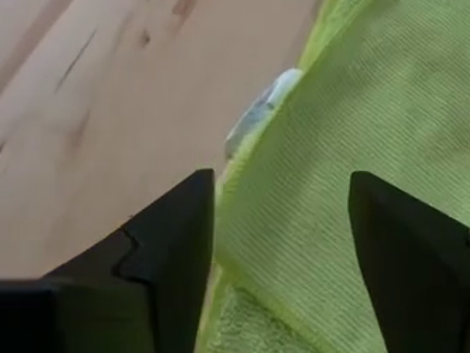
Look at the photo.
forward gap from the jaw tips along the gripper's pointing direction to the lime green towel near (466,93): 9.9 cm
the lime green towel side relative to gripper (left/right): right
